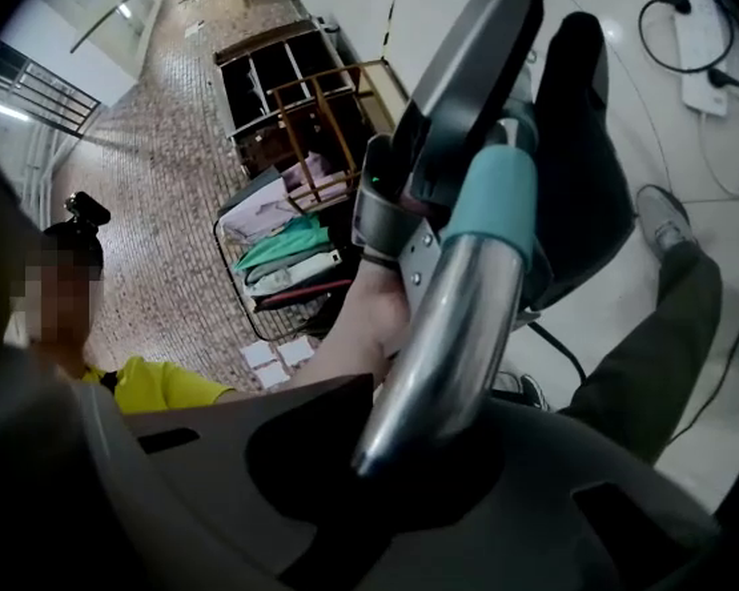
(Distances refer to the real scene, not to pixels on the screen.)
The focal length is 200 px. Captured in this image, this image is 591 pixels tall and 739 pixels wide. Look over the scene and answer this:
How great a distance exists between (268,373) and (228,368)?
1.373 ft

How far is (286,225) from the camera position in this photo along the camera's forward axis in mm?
1406

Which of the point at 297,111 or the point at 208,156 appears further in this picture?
the point at 208,156

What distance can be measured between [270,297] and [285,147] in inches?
40.03

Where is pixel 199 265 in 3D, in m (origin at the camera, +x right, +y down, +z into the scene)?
(-1.558, -0.241, 1.526)

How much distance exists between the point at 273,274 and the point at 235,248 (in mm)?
722

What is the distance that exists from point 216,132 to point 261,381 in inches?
96.26

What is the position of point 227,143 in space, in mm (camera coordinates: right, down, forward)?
(-1356, -1379, 1353)

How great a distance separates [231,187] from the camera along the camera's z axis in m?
1.45

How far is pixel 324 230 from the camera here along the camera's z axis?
1178 mm

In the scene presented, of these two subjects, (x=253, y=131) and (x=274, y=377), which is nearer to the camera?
(x=253, y=131)

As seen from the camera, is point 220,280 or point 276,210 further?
point 220,280

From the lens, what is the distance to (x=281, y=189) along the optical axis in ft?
3.71

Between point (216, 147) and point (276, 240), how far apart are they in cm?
133.3

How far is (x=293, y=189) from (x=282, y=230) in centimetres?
31.4

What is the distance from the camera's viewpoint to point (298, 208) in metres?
1.01

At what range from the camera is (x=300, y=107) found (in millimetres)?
994

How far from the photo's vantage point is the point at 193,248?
1.49 m

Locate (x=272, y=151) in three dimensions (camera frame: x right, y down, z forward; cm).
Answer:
(-66.5, -94.9, 108.2)

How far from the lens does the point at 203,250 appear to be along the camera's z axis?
151.0cm

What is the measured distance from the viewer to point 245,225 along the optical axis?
1.29 m
